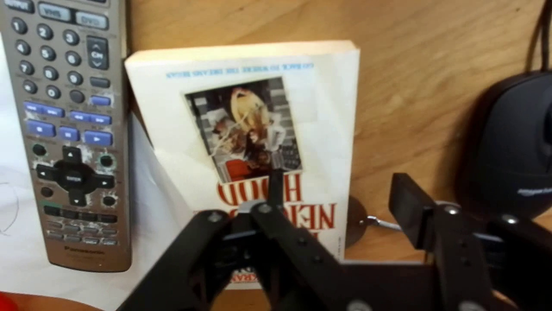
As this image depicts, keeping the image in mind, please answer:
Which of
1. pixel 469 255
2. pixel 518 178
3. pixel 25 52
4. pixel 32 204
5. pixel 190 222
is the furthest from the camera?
pixel 32 204

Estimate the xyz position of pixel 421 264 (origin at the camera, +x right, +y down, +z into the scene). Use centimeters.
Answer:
(4.4, 3.3, 9.7)

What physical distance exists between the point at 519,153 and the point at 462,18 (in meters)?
0.077

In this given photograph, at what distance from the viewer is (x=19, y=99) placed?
150mm

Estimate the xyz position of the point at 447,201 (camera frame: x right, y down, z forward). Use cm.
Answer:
(11.7, 3.1, 21.9)

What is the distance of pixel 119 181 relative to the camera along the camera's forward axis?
0.575 ft

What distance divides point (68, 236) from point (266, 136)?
138 millimetres

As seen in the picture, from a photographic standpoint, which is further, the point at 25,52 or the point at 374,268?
the point at 25,52

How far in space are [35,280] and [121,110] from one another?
199 mm

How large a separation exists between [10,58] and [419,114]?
0.203 meters

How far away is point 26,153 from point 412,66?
20.5 cm

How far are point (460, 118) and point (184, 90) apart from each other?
0.498 ft

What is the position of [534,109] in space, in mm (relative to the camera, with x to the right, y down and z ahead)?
(127, -24, 157)

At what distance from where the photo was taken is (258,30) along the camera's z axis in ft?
0.495

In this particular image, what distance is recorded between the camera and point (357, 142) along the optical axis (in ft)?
0.623

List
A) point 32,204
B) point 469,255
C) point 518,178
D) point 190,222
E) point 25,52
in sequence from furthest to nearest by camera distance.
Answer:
point 32,204 → point 518,178 → point 25,52 → point 190,222 → point 469,255

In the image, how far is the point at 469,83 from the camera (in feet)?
0.551

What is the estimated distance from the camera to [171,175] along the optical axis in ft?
0.577

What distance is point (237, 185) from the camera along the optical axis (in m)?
0.181

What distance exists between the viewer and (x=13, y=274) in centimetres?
24.6

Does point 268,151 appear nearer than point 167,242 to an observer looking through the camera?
Yes

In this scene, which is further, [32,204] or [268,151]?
[32,204]

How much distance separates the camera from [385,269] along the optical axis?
94mm
